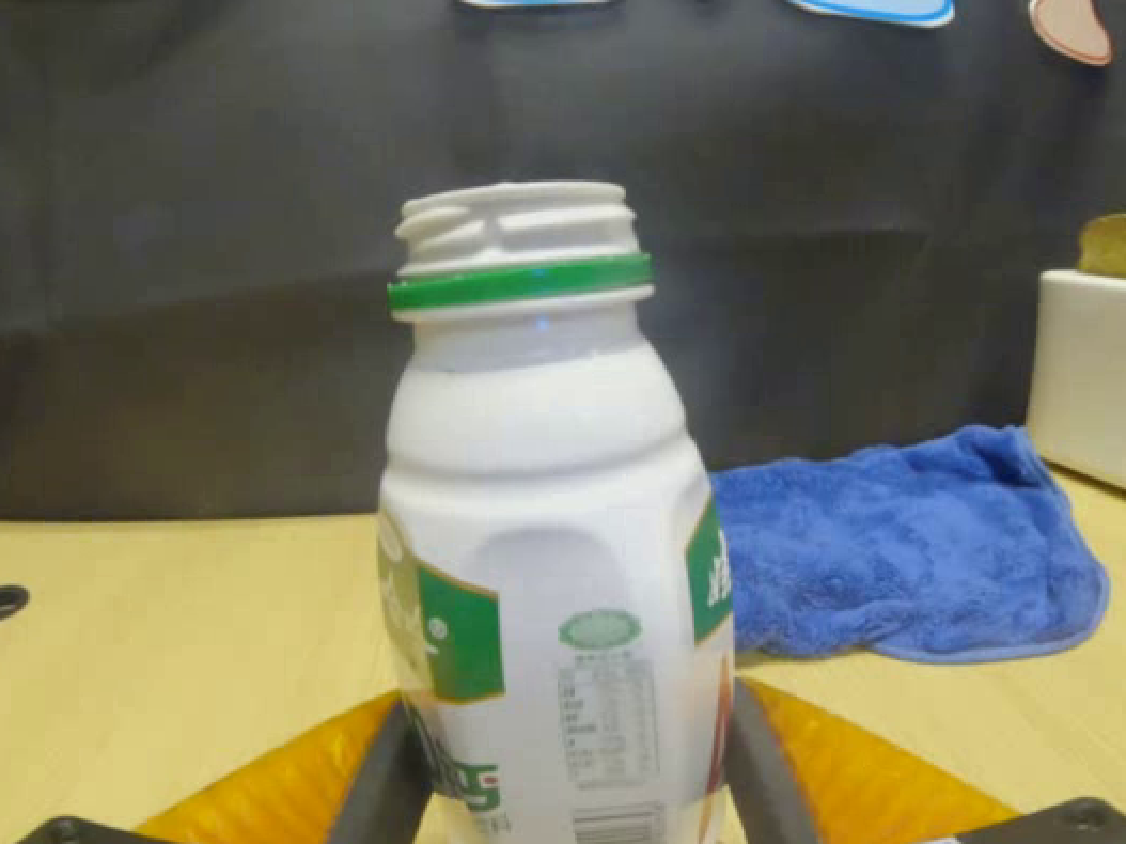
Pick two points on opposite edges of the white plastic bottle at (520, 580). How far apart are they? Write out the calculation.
Actual size ≈ 5.2 cm
Endpoints: (384, 606), (722, 542)
Size in pixels = sqrt((722 - 384)^2 + (606 - 542)^2) = 344 px
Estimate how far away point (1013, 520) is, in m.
0.30
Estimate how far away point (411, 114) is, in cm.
37.0
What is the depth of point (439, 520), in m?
0.09
